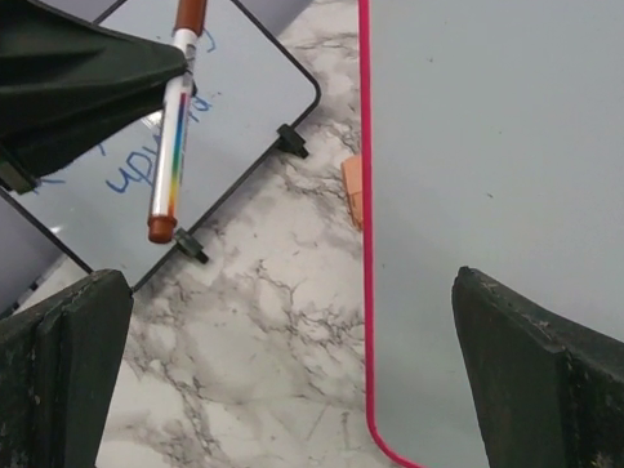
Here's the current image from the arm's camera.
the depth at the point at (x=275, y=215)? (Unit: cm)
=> about 55.0 cm
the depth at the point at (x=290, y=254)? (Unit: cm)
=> about 51.3 cm
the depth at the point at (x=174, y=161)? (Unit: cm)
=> about 20.4 cm
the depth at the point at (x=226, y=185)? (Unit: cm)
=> about 56.0 cm
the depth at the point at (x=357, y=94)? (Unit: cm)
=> about 61.0 cm
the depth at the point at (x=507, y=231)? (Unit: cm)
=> about 25.6 cm
